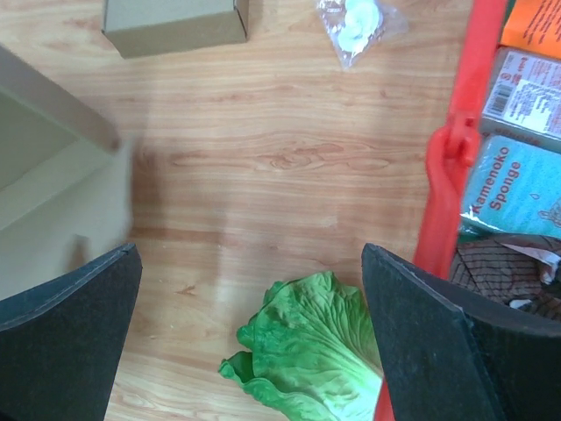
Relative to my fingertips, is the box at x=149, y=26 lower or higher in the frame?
higher
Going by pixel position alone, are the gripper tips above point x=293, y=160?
no
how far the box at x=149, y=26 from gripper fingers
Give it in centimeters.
approximately 41.2 cm
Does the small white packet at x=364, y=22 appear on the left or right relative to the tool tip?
right
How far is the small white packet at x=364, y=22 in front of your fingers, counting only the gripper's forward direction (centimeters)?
approximately 34.7 cm
